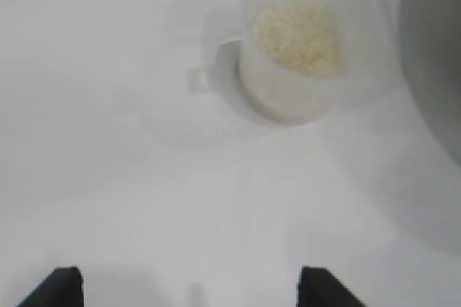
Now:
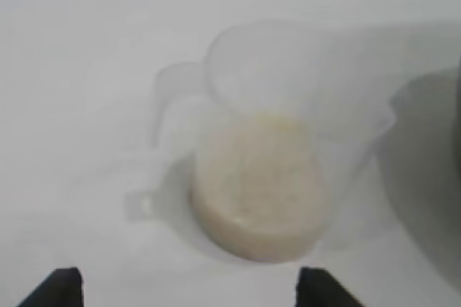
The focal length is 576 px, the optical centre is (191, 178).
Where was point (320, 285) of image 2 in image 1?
on the gripper
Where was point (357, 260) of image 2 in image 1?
[305, 174]
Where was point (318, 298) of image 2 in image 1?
on the gripper
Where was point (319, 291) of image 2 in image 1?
on the gripper
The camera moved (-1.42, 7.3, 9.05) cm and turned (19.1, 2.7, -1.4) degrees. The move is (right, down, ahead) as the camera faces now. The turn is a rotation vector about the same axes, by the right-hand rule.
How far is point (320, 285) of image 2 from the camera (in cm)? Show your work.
In image 1: it moves with the camera, so can't triangulate
Estimated depth ~ 11.1 cm
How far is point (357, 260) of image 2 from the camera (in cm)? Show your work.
In image 1: (305, 174)
Lens distortion: small
With the camera's turn undone = (305, 174) rotated by (-19.1, -2.7, 1.4) degrees = (280, 375)
Disparity in y = 375 - 260 = 115 px
Pixels from centre = 375 - 178 = 197 px
Depth = (focal length * move down - pixels from centre * move ahead) / disparity = (576 * 7.3 - 197 * 9.05) / 115 = (4204.8 - 1782.85) / 115 = 2421.95 / 115 = 21.1 cm
